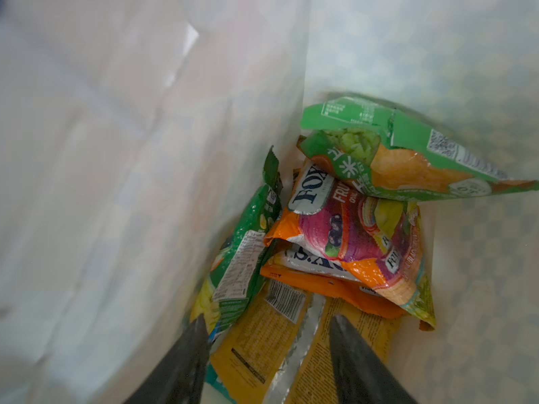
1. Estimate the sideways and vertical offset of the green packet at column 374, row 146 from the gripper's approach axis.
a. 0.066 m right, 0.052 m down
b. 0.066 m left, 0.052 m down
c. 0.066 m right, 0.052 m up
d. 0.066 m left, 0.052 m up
c
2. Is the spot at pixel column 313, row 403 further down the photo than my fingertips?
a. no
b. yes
b
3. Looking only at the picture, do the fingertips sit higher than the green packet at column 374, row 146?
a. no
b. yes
a
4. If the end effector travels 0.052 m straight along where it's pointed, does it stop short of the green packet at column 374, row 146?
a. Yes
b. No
a
